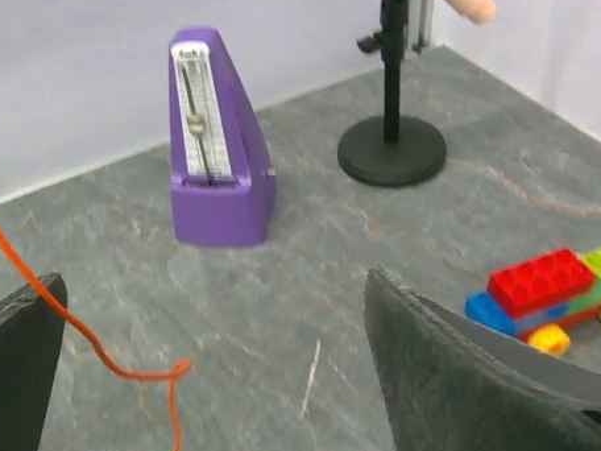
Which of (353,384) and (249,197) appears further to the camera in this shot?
(249,197)

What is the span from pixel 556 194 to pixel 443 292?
0.556 feet

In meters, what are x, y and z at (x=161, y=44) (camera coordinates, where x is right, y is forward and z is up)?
(-0.174, 0.692, 0.227)

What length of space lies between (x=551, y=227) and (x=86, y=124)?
545mm

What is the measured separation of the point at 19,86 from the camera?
2.102 ft

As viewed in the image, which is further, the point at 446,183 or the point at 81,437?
the point at 446,183

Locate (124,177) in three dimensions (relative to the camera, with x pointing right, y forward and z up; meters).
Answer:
(-0.210, 0.658, 0.057)

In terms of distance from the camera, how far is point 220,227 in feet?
1.802

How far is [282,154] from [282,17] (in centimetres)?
20.8

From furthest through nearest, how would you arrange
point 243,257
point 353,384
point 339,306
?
point 243,257, point 339,306, point 353,384

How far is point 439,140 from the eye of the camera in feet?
2.088

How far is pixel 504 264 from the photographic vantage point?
532 millimetres

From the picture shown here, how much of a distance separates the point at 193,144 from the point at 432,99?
33.9cm

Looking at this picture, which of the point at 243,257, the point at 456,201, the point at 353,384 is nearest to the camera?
the point at 353,384

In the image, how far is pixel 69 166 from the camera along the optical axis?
735 millimetres

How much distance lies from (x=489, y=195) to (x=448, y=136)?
0.102 metres

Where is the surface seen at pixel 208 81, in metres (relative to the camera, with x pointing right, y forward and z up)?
(-0.078, 0.474, 0.122)

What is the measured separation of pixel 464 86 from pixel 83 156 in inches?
19.59

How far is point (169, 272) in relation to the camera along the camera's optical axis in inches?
21.54

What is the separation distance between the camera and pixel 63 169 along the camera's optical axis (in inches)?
28.89

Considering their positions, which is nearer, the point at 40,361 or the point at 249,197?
the point at 40,361

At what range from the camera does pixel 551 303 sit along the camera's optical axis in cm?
43.6

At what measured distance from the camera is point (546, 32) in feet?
2.159
